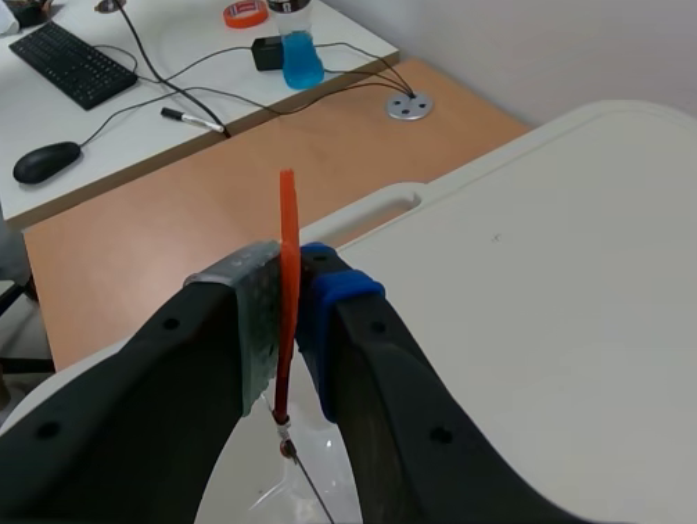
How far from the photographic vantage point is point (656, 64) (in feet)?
1.882

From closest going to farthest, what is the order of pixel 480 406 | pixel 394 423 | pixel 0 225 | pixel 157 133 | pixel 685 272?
pixel 394 423
pixel 480 406
pixel 685 272
pixel 157 133
pixel 0 225

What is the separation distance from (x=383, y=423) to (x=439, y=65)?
0.911 metres

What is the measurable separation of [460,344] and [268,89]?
71.2 cm

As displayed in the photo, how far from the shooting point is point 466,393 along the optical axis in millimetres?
300

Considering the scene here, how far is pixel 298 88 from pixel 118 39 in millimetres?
479

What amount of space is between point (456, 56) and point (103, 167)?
577 mm

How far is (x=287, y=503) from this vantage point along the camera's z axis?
0.273 metres

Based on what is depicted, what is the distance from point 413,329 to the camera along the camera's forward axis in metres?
0.330

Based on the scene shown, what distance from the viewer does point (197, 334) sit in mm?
87

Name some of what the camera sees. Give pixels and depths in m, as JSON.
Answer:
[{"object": "bottle", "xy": [291, 13], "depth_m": 0.815}, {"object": "orange handle", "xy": [287, 257], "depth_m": 0.117}, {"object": "keyboard", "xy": [74, 61], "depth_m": 1.041}]

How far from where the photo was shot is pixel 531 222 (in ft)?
1.221

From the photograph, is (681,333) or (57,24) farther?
(57,24)

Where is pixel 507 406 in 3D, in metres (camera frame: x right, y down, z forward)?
(0.085, 0.078, 0.292)

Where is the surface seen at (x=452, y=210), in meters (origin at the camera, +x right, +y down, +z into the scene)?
(0.074, -0.037, 0.387)

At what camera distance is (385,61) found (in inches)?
36.85

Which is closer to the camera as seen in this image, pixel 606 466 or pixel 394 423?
pixel 394 423

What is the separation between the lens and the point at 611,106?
1.444 ft
